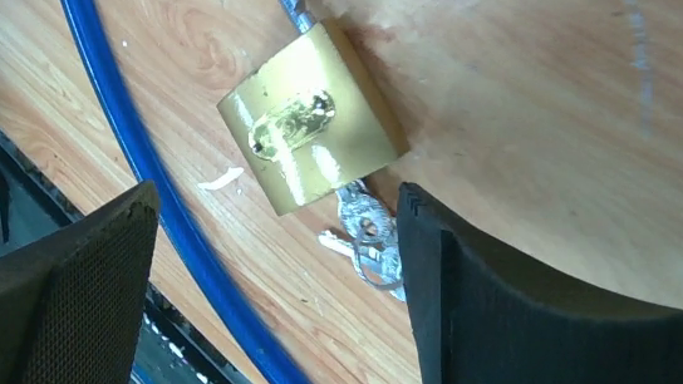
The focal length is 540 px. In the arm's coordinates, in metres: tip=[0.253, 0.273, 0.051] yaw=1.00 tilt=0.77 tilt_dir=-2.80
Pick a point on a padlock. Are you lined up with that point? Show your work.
Padlock: pixel (308, 116)
Spot straight below the gripper: (328, 164)
Error right in the image ≈ -0.009 m
Error up in the image ≈ 0.013 m
Image right, in the arm's axes = (cos(yaw), sin(yaw)) = (cos(1.00), sin(1.00)) = (0.540, 0.841)
Image up, in the arm's axes = (-sin(yaw), cos(yaw)) = (-0.841, 0.540)
Move = error right × image right + error up × image up = -0.009 × (0.540, 0.841) + 0.013 × (-0.841, 0.540) = (-0.016, -0.001) m
Goal = tip + move = (0.253, 0.273) + (-0.016, -0.001) = (0.237, 0.272) m
Distance to move = √((-0.016)² + (-0.001)²) = 0.016 m
Lined up (within 0.02 m)? 0.016 < 0.02, so yes
